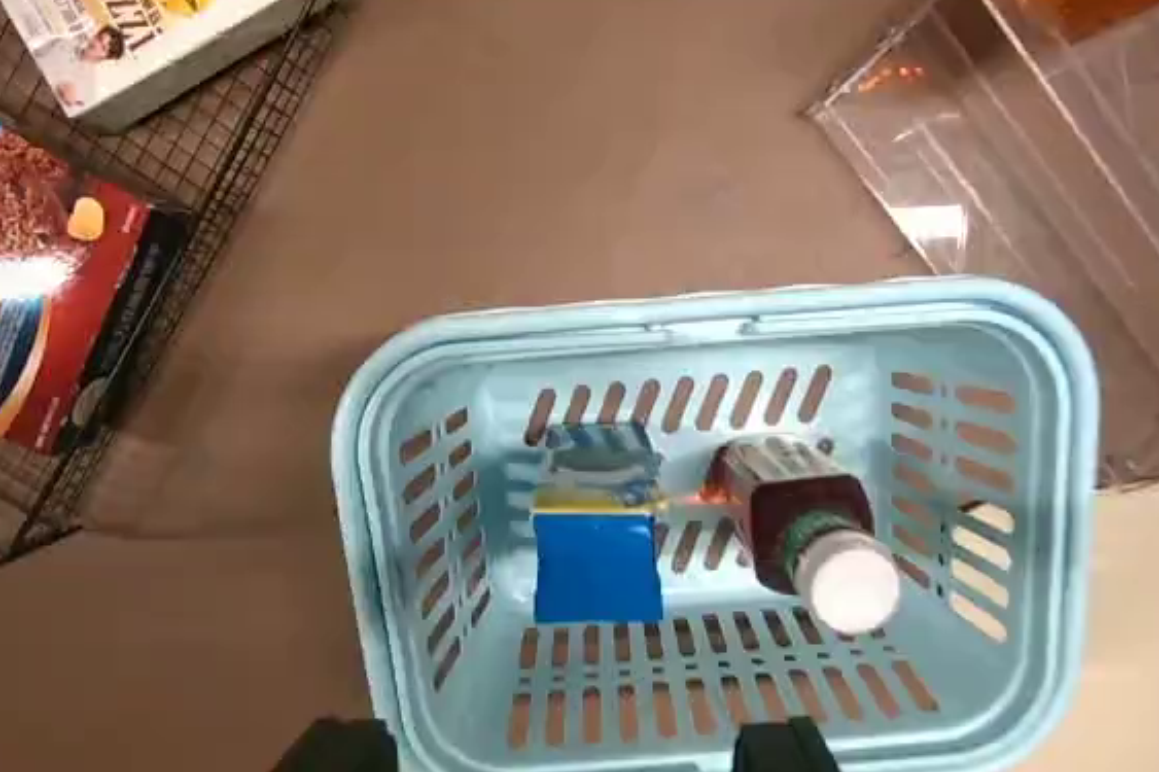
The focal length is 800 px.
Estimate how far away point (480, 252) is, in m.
0.48
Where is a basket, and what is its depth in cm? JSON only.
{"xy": [947, 386], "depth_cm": 41.7}
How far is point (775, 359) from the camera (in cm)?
50.2
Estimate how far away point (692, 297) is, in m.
0.32
